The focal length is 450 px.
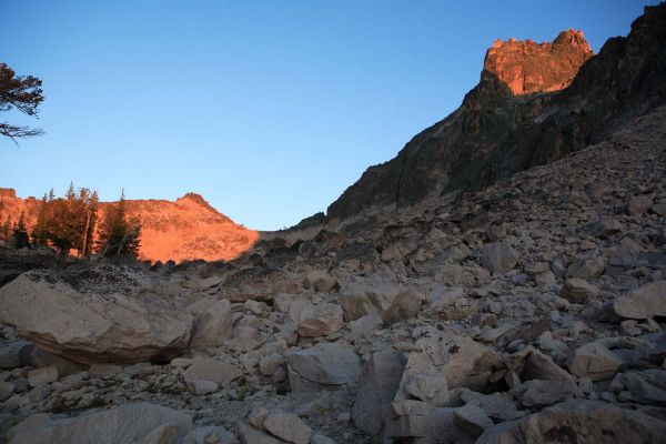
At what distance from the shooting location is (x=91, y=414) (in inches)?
181

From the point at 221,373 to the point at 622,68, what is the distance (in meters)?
26.2

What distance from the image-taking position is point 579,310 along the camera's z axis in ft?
21.0

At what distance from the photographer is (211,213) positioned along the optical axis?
47.9 meters

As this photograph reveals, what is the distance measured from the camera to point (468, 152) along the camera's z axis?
40.5 m

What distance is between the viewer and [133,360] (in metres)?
6.84

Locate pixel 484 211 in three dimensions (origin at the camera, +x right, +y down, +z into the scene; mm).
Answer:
(4419, -308, 13070)

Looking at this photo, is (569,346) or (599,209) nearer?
(569,346)

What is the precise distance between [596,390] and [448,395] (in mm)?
1240

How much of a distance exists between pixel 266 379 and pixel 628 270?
247 inches

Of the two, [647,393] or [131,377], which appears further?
[131,377]

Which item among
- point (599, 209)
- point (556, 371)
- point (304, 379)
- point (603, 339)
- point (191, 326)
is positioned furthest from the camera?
point (599, 209)

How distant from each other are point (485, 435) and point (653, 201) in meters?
9.55

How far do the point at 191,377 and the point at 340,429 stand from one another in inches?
113

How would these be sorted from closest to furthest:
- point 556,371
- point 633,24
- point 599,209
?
point 556,371 → point 599,209 → point 633,24

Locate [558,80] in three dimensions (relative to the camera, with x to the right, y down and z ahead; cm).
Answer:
(2486, -1557, 4931)

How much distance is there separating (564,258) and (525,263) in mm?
758

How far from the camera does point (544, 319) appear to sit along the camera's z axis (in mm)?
5723

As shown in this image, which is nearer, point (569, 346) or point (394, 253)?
point (569, 346)

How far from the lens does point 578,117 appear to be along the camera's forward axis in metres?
24.0

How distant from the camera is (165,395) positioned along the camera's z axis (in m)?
6.27

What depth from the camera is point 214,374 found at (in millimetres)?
6695

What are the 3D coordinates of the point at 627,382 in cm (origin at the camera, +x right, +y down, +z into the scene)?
(232, 126, 353)
